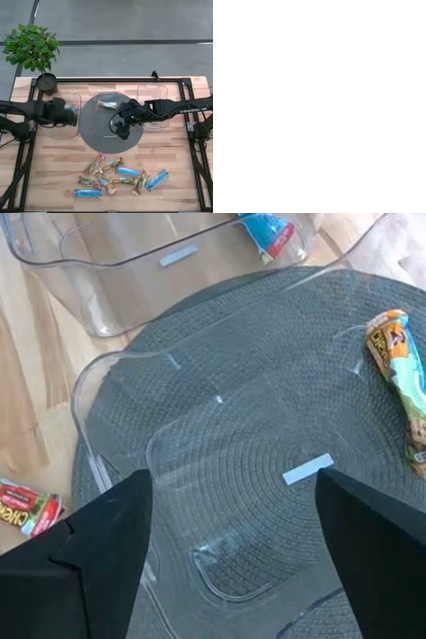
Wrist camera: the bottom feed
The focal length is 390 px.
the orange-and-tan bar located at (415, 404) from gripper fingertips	213 mm
